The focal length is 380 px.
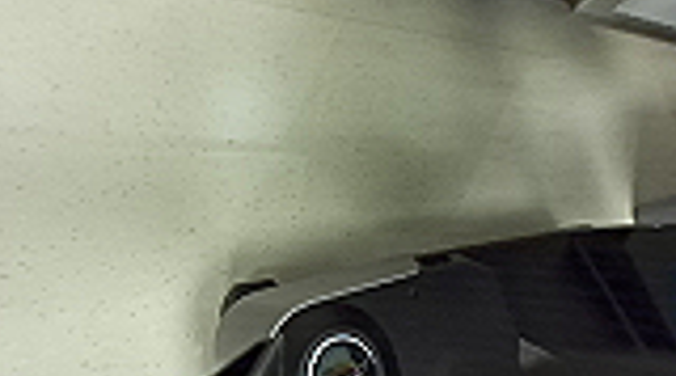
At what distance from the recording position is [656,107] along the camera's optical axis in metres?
1.058

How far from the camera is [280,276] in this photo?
575 mm

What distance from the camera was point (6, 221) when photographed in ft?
1.607

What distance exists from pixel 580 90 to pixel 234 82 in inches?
33.31

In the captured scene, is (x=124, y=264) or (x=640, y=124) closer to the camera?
(x=124, y=264)

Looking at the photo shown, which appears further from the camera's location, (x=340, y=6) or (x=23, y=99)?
(x=340, y=6)

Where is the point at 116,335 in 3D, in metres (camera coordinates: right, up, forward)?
(-0.283, -0.189, 0.490)

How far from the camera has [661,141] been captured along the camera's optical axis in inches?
39.97

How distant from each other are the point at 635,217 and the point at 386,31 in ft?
2.328

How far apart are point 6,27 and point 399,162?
2.112ft

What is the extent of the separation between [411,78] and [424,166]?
0.636 ft

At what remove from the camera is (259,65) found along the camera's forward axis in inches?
26.68

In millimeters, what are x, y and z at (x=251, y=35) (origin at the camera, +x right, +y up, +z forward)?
(-156, 274, 689)

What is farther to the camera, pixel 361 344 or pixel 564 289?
pixel 564 289

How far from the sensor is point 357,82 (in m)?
0.736

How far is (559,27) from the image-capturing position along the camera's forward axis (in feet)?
3.322

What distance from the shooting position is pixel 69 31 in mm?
587

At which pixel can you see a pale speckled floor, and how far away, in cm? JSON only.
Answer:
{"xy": [247, 145], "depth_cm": 62.4}
